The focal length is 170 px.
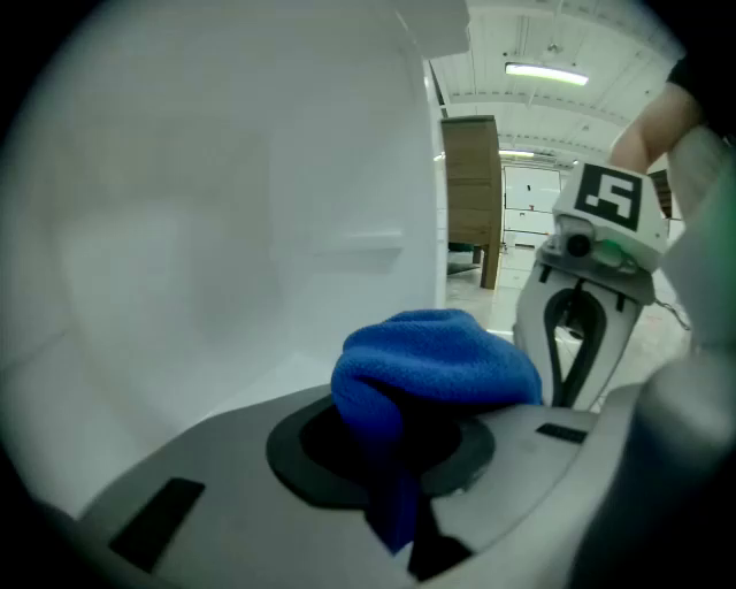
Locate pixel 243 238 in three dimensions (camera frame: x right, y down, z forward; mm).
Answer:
(-119, -52, 138)

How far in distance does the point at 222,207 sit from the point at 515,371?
0.23 meters

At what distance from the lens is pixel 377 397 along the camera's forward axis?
63mm

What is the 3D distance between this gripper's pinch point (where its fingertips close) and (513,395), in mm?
78

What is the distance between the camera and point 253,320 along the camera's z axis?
158 millimetres

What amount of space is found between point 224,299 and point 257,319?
0.127 feet

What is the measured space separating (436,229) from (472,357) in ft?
0.26

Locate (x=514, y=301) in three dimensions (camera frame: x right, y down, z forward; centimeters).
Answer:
(53.3, 3.1, 53.1)

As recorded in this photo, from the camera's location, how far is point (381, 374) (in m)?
0.06

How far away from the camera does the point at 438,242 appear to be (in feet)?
0.33

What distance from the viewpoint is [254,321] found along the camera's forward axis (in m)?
0.16

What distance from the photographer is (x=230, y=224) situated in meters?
0.13

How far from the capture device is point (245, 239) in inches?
5.51

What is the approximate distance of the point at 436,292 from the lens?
11.1cm

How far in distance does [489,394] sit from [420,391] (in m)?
0.03

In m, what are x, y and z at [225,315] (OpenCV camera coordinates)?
(-0.135, 0.021, 0.135)

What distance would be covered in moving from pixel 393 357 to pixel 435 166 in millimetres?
111

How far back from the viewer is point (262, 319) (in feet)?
0.54
